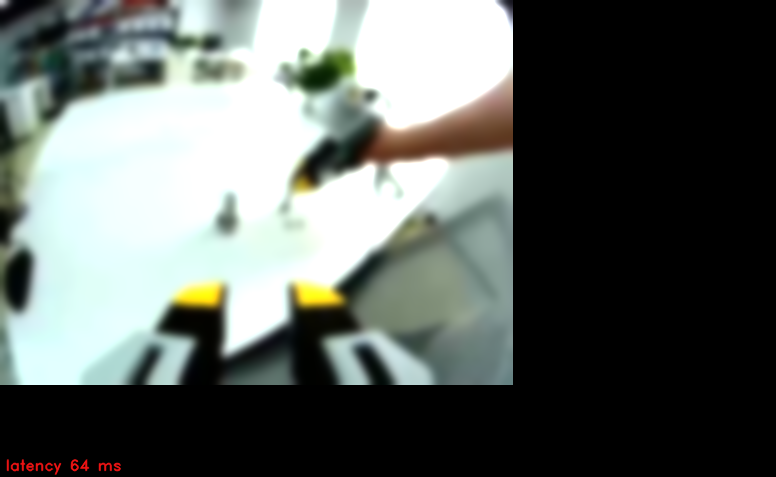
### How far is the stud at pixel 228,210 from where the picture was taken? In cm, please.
31.9 centimetres.

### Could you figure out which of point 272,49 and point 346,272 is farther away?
Point 272,49.

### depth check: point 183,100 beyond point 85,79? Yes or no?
No.

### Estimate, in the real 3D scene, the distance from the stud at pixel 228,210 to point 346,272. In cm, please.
22.0 centimetres.

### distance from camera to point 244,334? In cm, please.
22.3 centimetres.

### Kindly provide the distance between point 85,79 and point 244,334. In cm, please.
533.8 centimetres.

